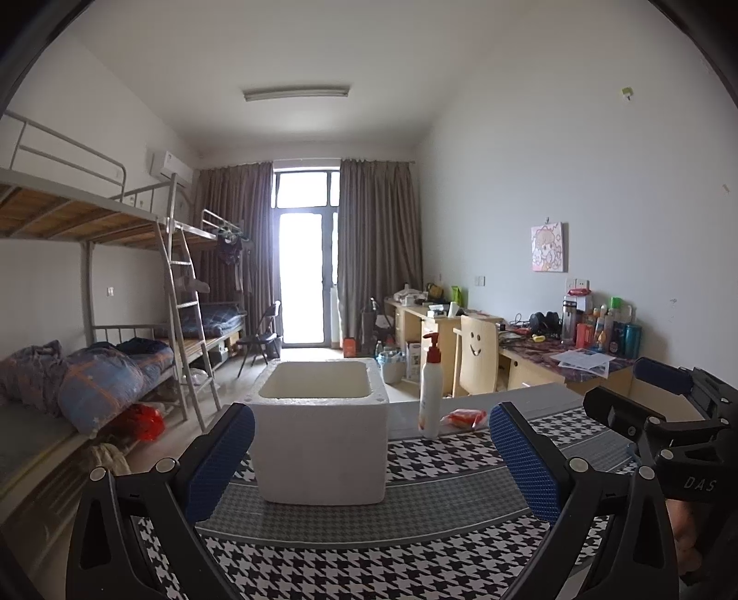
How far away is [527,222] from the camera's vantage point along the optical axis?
5.164 feet

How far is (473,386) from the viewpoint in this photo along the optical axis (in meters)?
1.377

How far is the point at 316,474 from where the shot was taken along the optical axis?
0.973 ft

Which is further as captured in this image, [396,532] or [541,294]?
[541,294]

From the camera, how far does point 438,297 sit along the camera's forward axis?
3060 mm

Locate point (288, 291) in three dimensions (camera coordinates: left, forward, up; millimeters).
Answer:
(1129, 3755, 411)

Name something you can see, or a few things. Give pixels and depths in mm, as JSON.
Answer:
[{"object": "wooden chair", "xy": [480, 356], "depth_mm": 1275}, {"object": "white foam box", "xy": [321, 429], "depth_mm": 287}, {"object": "houndstooth tablecloth", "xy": [415, 554], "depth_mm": 227}, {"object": "white pump bottle", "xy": [430, 393], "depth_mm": 466}, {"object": "small red soft packet", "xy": [464, 417], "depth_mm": 511}]

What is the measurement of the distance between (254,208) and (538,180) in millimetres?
3319

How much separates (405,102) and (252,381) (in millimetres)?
3419

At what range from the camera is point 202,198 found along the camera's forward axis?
3225 mm

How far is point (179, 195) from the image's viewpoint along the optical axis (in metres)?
2.849

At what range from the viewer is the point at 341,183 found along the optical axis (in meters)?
3.514

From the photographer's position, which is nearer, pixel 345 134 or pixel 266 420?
pixel 266 420

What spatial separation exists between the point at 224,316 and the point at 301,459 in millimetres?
3163

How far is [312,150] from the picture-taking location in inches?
133.39

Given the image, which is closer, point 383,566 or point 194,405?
point 383,566

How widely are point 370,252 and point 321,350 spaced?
4.758ft

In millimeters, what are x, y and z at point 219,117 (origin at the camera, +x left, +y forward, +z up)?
(1801, 2374, 2433)
